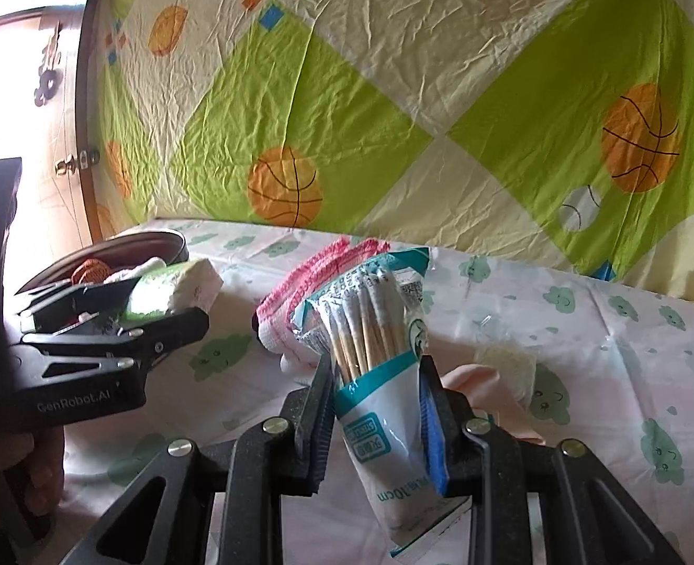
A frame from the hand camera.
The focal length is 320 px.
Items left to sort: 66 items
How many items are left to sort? There are 66 items left to sort.
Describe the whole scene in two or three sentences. Black grippers are working over a table or bed covered with a white cloth printed with green smiling shapes. One holds a clear and teal packet of thin sticks, and another at the left holds a pale green and white item near a round container. Behind them hangs a green and cream fabric printed with orange basketballs, and a door with a metal knob stands at the left.
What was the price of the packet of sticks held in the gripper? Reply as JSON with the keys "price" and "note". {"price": null, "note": "The photo does not show what the packet cost, so I can't tell."}
Could you estimate how far the cotton swab bag at (x=380, y=340) is from the camera? 108 millimetres.
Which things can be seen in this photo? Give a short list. Black grippers, a packet of sticks, a pink and white cloth, a round container, a printed sheet, a ball-patterned curtain, a door
